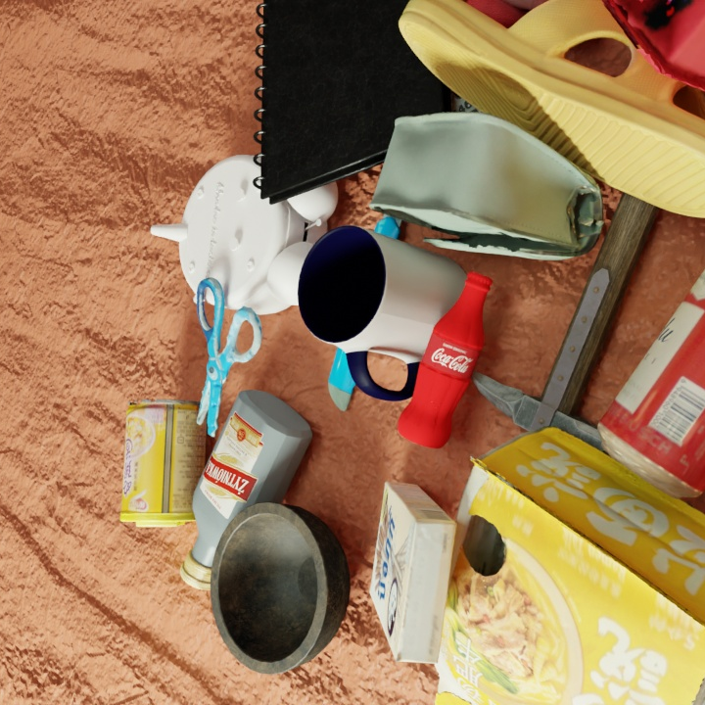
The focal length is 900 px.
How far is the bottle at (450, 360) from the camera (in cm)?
60.1
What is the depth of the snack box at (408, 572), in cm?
57.2
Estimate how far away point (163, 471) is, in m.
0.733
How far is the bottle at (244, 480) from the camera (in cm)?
72.4
